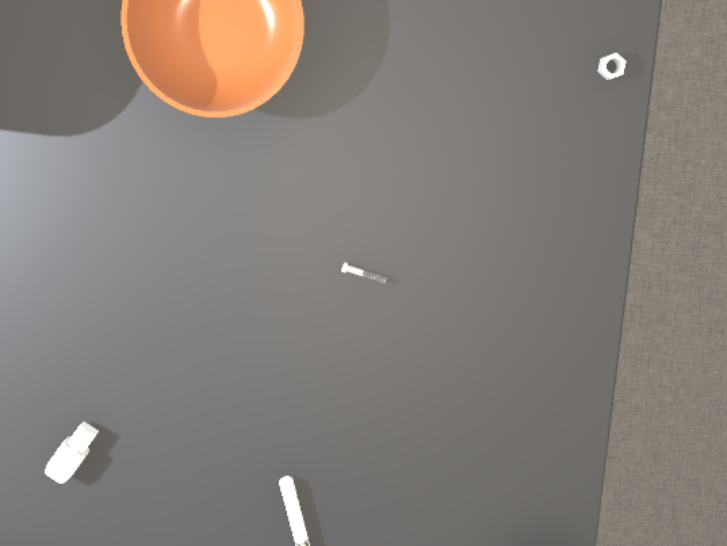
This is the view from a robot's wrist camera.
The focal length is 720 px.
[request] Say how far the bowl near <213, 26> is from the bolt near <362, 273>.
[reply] 16.6 cm
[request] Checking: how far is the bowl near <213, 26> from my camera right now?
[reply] 40.8 cm
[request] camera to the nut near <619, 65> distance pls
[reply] 41.6 cm
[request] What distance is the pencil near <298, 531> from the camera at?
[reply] 46.4 cm
